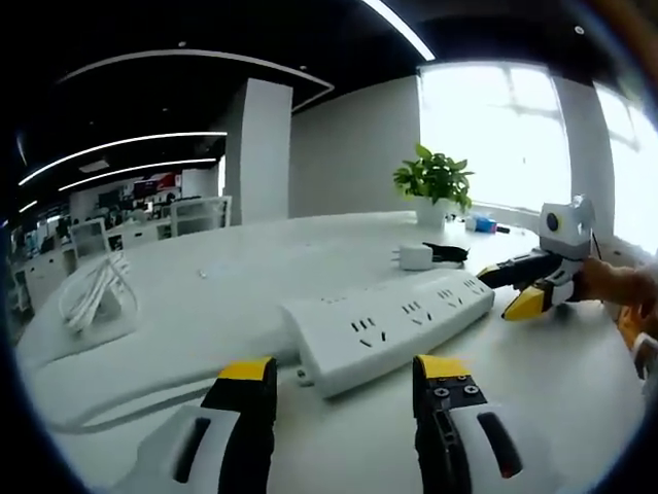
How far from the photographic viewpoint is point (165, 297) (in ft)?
0.725

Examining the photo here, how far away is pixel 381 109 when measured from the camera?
2265mm

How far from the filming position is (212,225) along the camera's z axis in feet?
4.611

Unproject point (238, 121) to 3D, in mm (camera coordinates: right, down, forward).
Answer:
(-1175, -1616, 2307)

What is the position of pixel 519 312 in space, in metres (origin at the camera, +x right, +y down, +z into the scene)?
(0.171, 0.056, 0.134)

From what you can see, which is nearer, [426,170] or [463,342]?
[463,342]

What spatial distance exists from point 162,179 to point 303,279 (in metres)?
5.381

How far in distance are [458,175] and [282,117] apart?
2.557 meters

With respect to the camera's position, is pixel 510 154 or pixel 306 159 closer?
pixel 510 154

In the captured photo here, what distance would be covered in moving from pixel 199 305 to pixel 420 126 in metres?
2.567

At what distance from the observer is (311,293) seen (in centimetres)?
25.1

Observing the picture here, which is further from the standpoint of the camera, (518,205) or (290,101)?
(290,101)

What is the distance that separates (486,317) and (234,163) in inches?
114.08

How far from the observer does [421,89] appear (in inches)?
74.40

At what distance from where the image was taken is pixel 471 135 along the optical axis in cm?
169.3

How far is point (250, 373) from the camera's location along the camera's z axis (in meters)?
0.081

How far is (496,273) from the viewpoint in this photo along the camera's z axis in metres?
0.189

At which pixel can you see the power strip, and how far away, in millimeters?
[388,326], 140 millimeters
